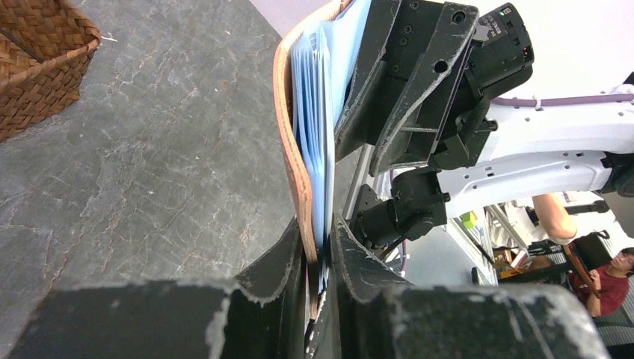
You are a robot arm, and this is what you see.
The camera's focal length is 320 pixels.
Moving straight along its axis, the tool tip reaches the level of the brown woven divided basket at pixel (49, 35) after 182 millimeters.
